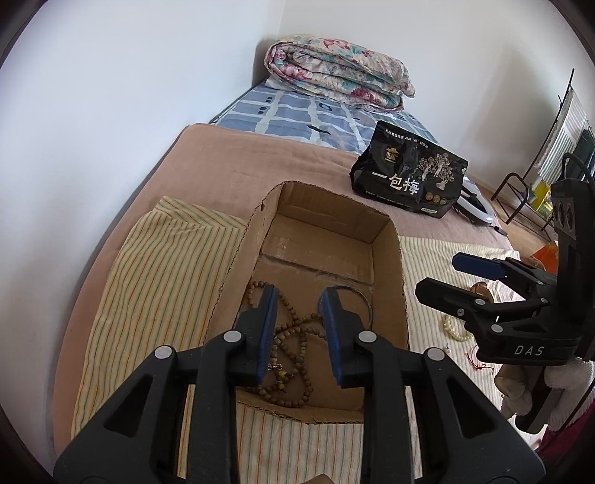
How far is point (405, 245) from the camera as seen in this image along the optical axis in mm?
362

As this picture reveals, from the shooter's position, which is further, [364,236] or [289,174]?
[289,174]

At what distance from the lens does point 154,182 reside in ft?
1.078

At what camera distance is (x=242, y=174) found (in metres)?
0.393

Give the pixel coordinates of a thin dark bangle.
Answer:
(368, 304)

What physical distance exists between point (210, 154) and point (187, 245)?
8.85 inches

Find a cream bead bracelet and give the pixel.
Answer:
(455, 331)

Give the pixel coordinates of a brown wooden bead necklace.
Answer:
(293,335)

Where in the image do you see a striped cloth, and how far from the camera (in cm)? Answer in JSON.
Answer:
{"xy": [160, 268], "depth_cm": 23.6}

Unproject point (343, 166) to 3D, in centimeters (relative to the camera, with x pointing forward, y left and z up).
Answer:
(48.7, -9.8, 15.1)

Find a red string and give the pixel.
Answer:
(479, 363)

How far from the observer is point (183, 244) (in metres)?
0.266

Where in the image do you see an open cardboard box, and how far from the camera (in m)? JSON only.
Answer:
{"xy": [394, 260], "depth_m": 0.264}

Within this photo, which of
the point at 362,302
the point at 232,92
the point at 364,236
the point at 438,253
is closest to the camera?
the point at 362,302

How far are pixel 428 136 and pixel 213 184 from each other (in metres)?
1.162

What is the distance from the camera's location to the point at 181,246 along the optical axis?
0.263 meters

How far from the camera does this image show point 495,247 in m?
0.446

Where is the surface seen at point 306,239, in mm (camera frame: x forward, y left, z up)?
(313, -10, -6)

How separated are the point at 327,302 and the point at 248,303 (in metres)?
0.152

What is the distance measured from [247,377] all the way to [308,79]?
1106 millimetres

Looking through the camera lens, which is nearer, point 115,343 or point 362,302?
point 115,343

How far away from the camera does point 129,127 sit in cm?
25.4

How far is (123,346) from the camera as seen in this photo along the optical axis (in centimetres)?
16.7
